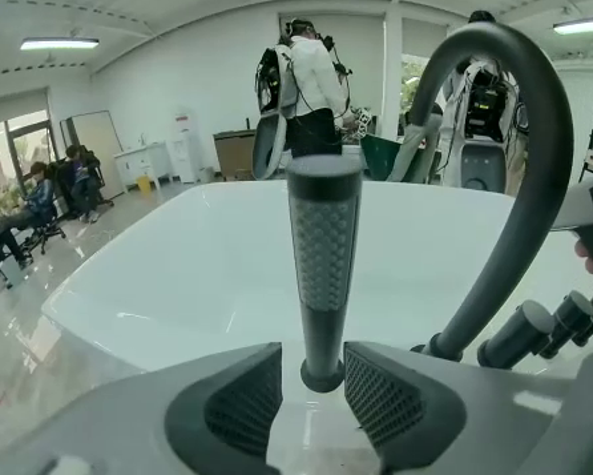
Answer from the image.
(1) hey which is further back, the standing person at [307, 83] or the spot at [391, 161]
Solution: the spot at [391, 161]
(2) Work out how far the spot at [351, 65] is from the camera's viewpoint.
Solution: 240.4 centimetres
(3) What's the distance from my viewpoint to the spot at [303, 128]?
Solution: 113.8 centimetres
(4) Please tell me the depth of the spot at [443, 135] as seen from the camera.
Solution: 98.2 centimetres
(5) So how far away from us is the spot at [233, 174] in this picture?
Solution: 275.7 centimetres
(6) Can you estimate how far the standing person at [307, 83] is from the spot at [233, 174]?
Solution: 199.7 centimetres
